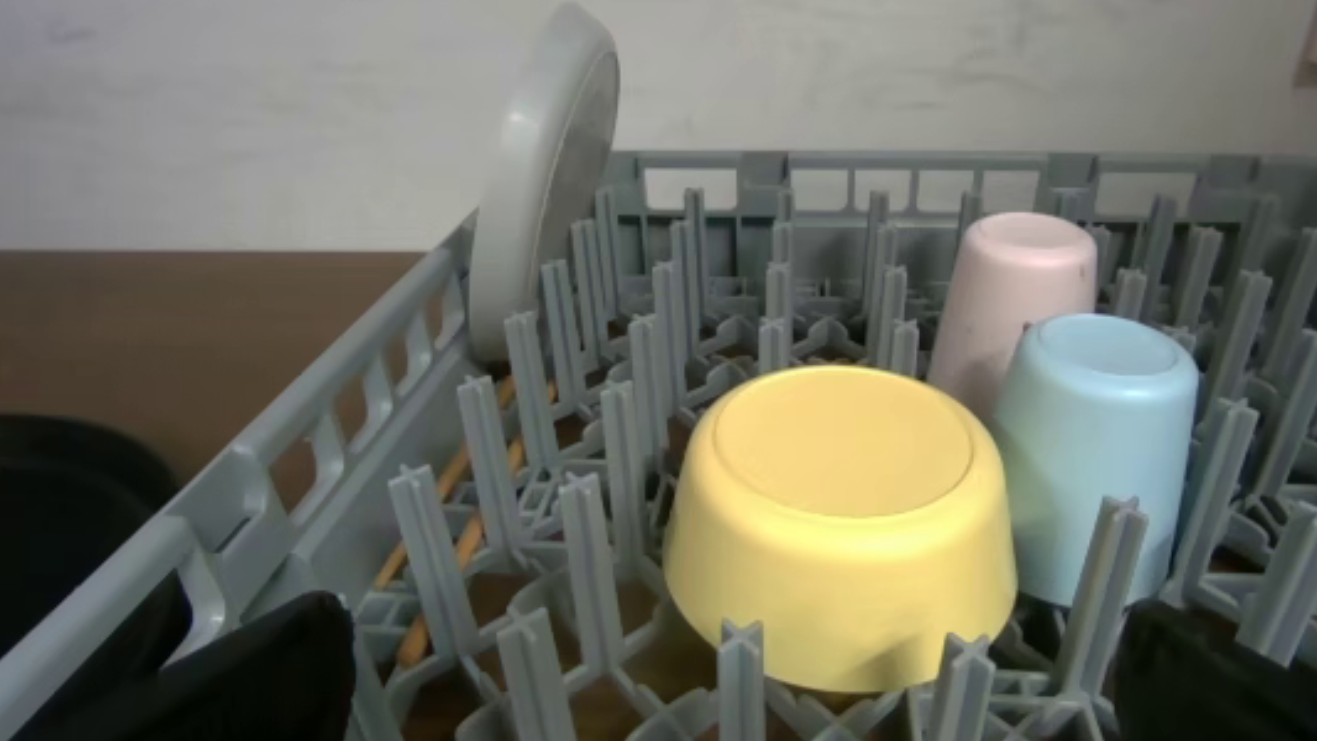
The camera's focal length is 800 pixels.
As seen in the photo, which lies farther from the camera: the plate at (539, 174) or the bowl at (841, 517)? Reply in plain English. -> The plate, by depth.
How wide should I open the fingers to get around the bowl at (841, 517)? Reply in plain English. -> Just about 10.2 cm.
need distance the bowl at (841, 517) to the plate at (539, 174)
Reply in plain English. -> About 20.4 cm, straight-line.
